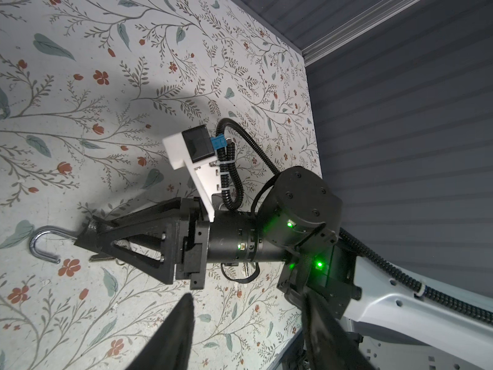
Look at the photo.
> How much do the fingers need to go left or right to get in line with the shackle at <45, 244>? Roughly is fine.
19 cm left
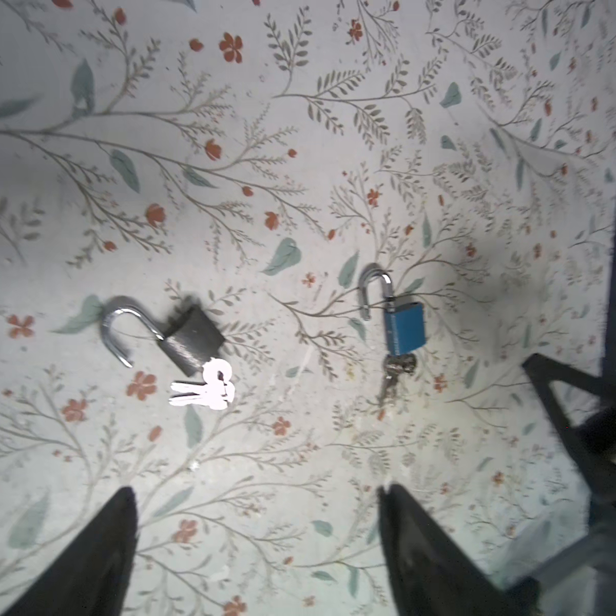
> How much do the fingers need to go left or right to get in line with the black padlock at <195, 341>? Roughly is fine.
3 cm left
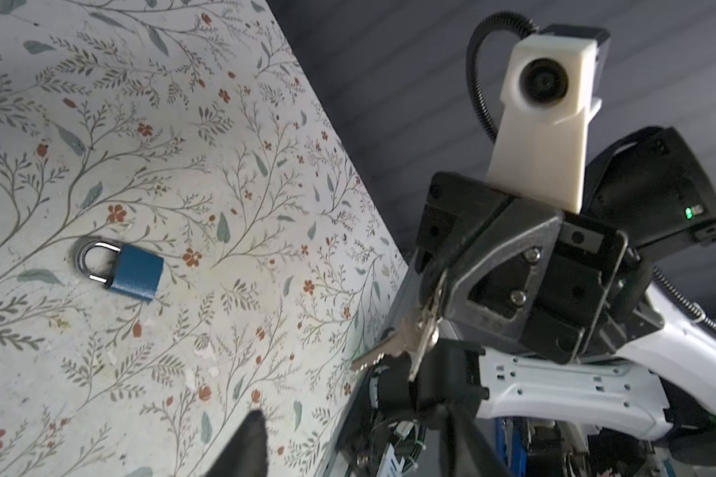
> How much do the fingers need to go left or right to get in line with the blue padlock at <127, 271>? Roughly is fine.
18 cm left
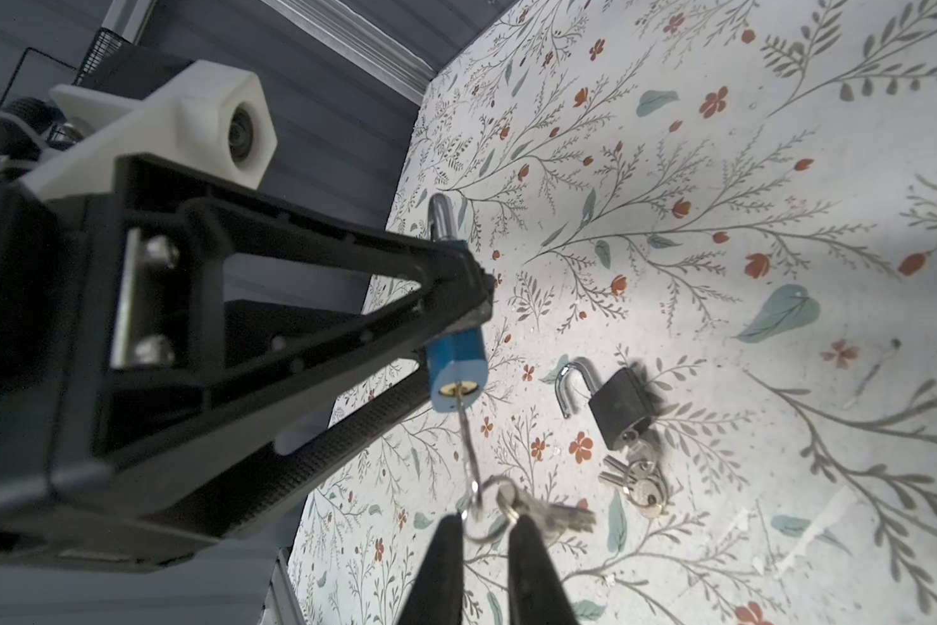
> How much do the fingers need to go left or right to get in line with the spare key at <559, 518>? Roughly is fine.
4 cm right
